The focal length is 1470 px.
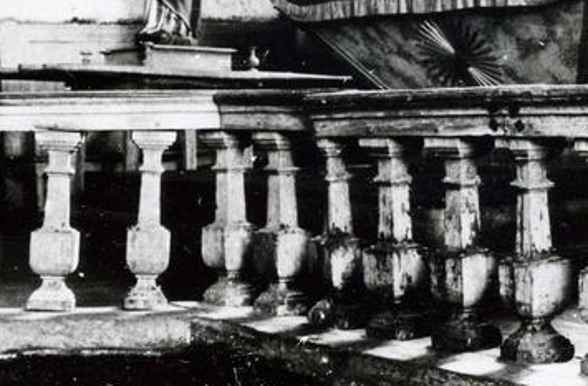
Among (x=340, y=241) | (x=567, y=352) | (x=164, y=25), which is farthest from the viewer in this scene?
(x=164, y=25)

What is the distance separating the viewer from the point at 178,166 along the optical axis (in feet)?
34.8

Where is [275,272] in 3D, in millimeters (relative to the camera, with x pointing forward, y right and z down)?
(5407, -66, 289)

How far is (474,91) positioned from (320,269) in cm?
128

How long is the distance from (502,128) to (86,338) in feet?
6.75

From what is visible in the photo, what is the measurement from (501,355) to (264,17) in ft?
26.9

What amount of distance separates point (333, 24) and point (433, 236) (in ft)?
11.1

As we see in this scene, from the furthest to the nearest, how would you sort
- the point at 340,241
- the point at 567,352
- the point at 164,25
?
the point at 164,25 > the point at 340,241 > the point at 567,352

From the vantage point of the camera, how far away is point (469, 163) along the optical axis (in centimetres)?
445

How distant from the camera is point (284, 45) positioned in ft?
40.4

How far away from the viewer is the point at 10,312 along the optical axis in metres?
5.61

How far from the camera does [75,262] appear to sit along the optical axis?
5.67 m

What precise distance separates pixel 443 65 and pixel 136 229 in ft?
9.98

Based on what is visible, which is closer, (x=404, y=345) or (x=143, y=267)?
(x=404, y=345)

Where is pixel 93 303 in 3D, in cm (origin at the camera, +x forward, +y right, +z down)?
(606, -81, 45)

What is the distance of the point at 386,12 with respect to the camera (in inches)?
326

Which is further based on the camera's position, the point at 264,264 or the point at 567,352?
the point at 264,264

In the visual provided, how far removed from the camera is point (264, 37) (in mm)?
12192

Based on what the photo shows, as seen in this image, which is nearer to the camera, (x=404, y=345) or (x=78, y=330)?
(x=404, y=345)

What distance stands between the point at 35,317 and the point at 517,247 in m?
2.12

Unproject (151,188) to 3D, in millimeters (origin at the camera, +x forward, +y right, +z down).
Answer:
(5595, -536, -20)

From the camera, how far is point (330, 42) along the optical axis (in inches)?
353

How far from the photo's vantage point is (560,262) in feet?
13.8
